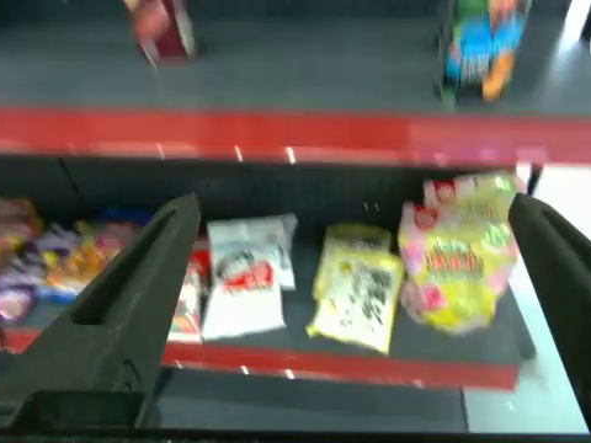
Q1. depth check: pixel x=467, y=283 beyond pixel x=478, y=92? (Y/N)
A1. Y

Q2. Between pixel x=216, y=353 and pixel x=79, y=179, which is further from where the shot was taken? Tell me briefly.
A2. Pixel x=79, y=179, I'd say.

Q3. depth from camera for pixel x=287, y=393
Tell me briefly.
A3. Approximately 1.025 metres.

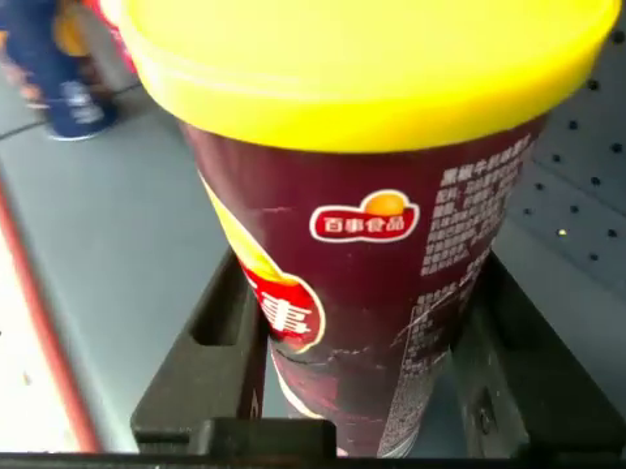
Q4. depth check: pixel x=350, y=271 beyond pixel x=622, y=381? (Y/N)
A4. N

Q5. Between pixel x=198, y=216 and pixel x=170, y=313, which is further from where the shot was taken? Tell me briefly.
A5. Pixel x=198, y=216, I'd say.

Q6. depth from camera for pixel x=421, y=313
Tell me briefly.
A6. Approximately 0.079 metres.

